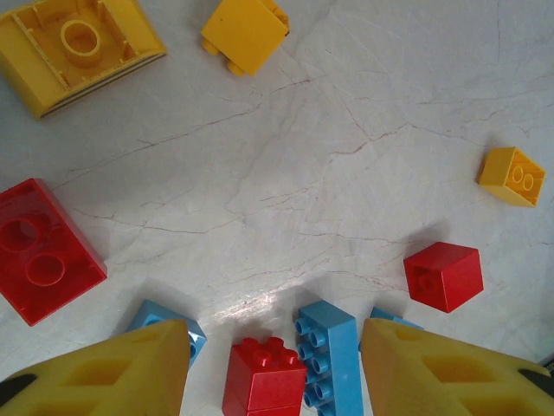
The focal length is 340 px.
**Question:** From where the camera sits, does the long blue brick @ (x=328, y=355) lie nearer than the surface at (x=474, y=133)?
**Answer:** Yes

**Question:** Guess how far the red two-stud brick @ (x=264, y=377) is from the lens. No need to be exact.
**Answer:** 17 cm

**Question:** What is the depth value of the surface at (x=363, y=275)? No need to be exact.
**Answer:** 23 cm

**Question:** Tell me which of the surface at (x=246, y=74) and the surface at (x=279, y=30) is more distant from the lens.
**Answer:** The surface at (x=246, y=74)

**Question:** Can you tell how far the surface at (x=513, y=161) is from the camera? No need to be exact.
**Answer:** 26 cm

